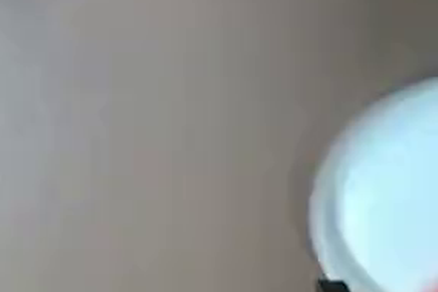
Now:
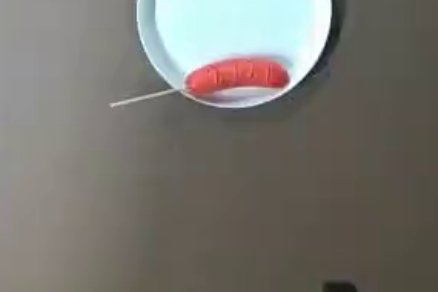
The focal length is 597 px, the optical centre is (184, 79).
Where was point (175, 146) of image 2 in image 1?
out of view
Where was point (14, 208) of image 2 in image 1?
out of view
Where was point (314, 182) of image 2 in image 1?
out of view
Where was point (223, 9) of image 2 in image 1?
out of view
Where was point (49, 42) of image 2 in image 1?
[191, 275]
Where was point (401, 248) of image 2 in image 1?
out of view
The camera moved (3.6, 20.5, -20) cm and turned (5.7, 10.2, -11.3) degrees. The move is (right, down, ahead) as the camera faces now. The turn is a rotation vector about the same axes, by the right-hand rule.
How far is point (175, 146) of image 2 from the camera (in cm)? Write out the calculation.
Match in image 1: out of view, so can't triangulate
Depth ≈ 60.6 cm
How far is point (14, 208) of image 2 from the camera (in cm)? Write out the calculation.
Match in image 1: out of view, so can't triangulate
Depth ≈ 62.5 cm
